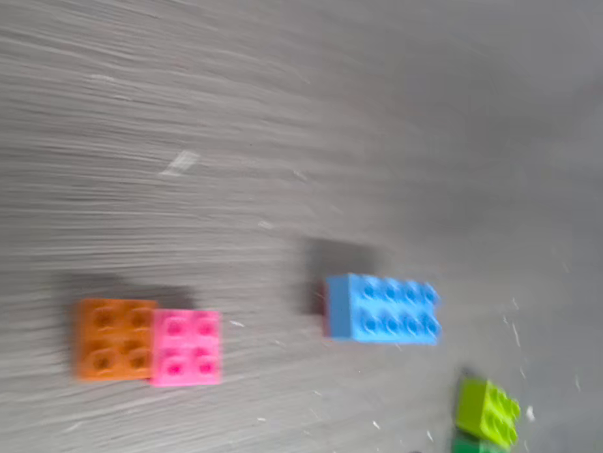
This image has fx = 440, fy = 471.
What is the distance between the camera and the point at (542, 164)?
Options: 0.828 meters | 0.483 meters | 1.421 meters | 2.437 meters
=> 0.483 meters
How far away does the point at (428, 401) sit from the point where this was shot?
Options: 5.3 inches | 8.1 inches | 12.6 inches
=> 12.6 inches
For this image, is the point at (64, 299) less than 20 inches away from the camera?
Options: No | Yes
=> Yes
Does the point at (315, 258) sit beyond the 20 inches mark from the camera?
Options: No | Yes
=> No
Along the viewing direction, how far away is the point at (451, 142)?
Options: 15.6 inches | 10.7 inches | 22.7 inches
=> 15.6 inches
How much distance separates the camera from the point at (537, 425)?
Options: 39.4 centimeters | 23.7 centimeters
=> 39.4 centimeters
